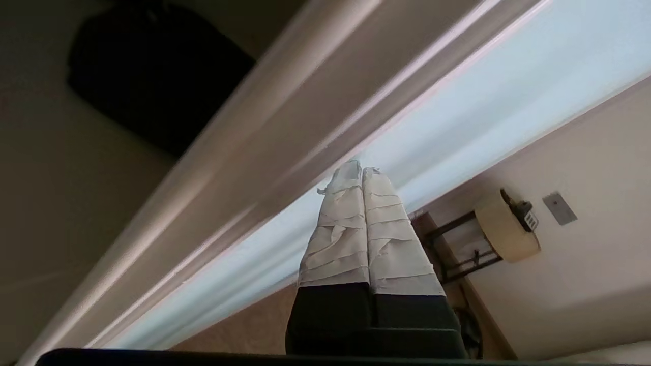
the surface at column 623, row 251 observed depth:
1.89 meters
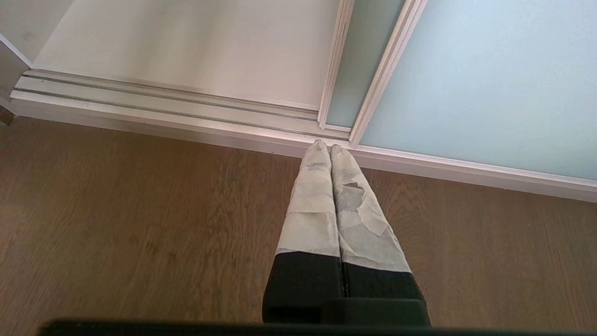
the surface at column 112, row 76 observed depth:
0.74 meters
